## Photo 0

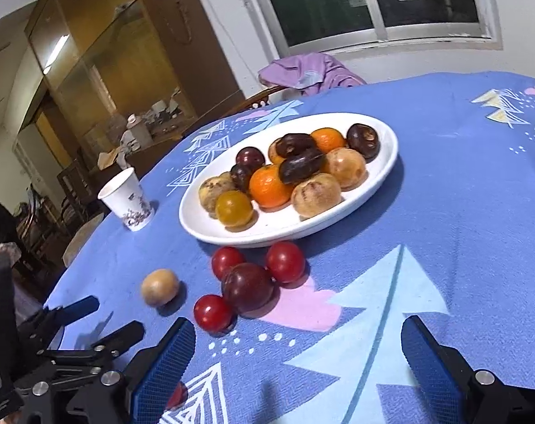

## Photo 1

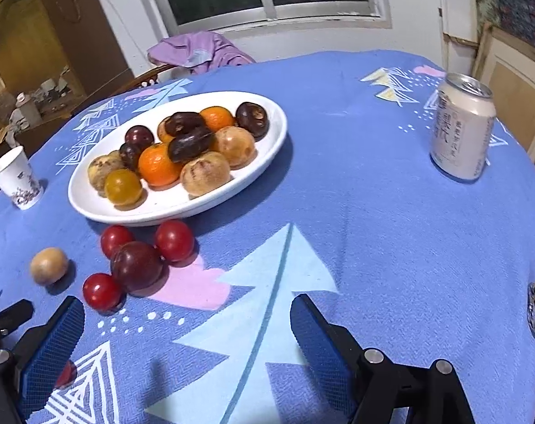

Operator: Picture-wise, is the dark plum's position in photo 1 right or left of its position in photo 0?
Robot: left
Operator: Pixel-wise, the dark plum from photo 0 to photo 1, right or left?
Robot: left
